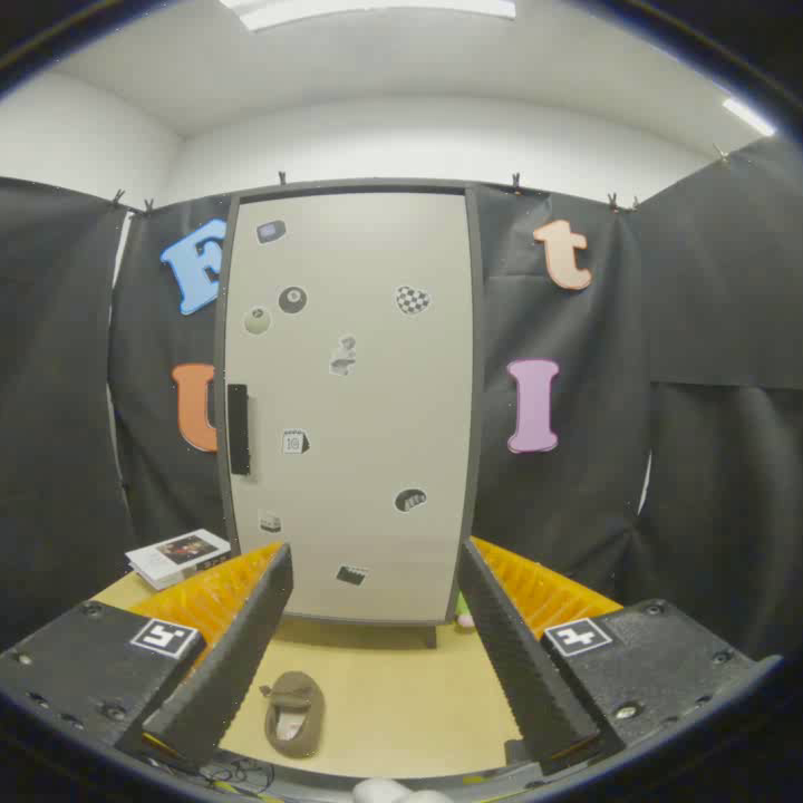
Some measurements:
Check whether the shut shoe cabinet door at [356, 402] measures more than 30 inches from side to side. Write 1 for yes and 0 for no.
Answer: 0
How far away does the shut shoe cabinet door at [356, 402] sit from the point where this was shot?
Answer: 43.5 centimeters.
